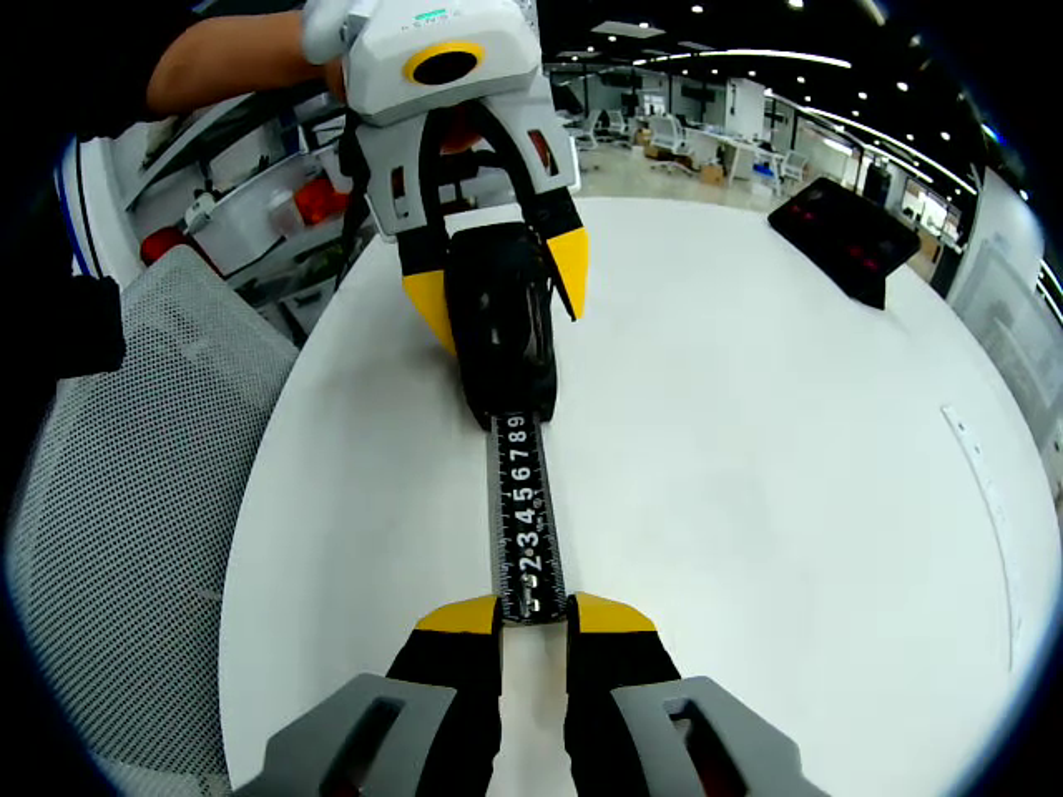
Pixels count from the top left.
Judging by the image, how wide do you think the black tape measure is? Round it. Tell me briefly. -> Edge to edge, the black tape measure spans 1 inch.
